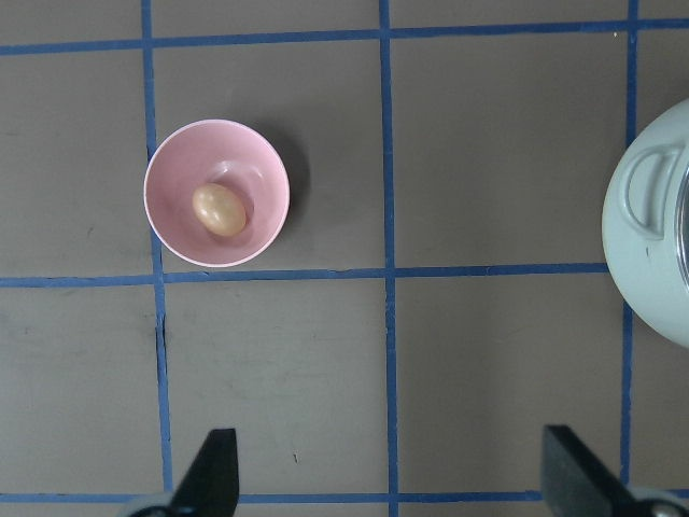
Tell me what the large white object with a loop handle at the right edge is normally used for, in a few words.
cooking food
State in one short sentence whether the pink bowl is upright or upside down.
The pink bowl is upright.
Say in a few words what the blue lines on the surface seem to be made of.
adhesive tape
Distance from camera: which is greater, the point at <584, 373> or the point at <651, 140>?
The point at <584, 373>
